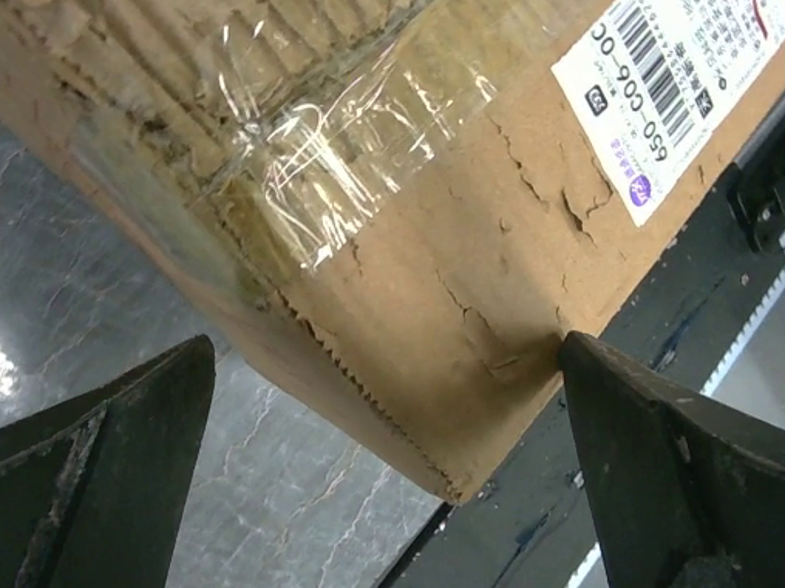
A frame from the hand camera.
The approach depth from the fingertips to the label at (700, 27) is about 0.08 m.
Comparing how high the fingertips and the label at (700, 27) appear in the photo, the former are lower.
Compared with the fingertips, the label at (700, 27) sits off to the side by 0.09 m to the right.
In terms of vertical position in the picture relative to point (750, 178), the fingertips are further down.
